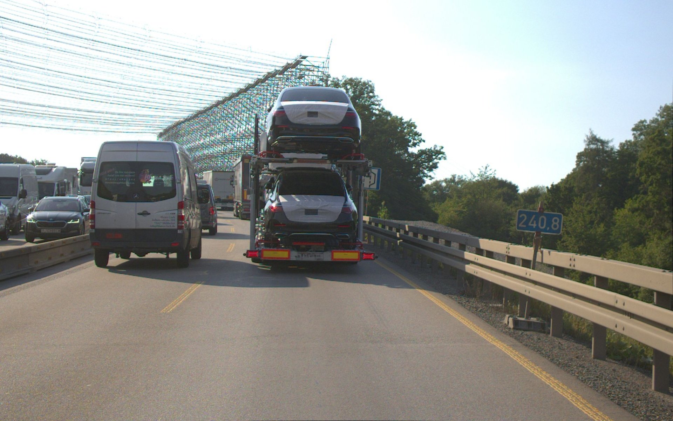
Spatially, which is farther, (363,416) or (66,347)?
(66,347)

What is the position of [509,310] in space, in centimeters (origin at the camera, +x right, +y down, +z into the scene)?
(239, 142, 1641)

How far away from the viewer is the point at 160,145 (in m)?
24.0

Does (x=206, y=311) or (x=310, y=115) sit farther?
(x=310, y=115)

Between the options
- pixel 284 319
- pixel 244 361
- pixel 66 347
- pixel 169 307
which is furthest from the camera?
pixel 169 307

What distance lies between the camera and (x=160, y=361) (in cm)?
1096

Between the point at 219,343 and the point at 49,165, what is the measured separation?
43337mm

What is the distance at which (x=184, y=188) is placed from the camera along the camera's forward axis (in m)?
23.8

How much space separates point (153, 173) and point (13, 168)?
22.4 meters

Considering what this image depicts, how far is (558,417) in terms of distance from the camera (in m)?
8.29

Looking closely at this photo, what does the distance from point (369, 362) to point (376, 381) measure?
3.47ft

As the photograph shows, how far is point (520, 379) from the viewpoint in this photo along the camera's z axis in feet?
32.8

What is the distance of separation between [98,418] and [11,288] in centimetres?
1187

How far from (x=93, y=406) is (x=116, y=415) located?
46cm

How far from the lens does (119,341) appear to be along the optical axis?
12.3 m

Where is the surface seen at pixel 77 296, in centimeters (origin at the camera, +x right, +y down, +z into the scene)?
(-377, 132, 1767)

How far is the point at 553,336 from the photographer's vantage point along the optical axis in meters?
13.7

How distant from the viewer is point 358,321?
573 inches

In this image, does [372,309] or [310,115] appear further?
[310,115]

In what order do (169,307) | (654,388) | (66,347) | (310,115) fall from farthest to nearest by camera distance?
(310,115)
(169,307)
(66,347)
(654,388)

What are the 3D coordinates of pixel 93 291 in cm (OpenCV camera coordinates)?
(-377, 132, 1879)

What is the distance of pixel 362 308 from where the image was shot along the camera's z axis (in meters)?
16.5

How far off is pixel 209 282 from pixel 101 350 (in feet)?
30.0
